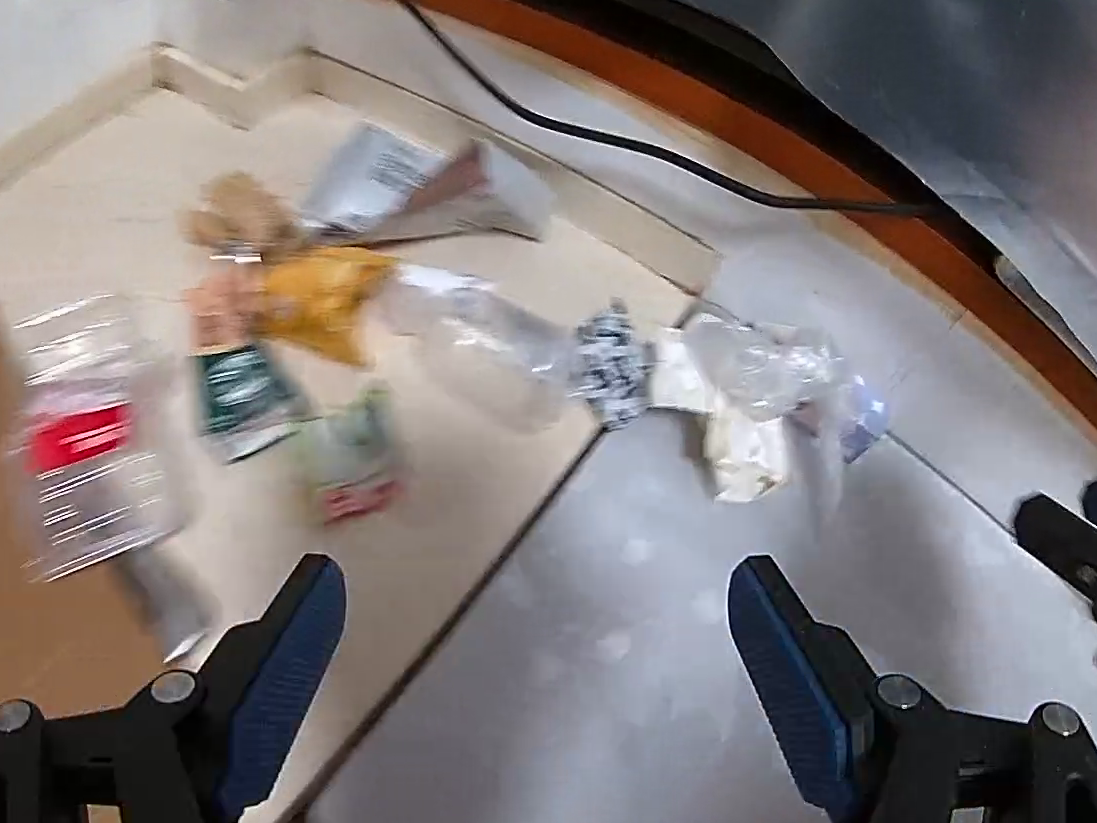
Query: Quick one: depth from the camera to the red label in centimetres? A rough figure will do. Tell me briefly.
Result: I'd say 25 cm.
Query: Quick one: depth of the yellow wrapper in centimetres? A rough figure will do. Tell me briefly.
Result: I'd say 30 cm.
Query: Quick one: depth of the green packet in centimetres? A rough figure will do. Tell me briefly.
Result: I'd say 27 cm.
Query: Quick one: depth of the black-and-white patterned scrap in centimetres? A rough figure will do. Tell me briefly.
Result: I'd say 33 cm.
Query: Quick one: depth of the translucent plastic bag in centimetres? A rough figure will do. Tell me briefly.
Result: I'd say 30 cm.
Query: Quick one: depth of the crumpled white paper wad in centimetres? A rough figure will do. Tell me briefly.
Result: I'd say 30 cm.
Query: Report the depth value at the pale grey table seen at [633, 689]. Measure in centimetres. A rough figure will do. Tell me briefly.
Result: It's about 26 cm away.
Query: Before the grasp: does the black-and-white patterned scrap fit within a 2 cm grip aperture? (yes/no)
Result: No.
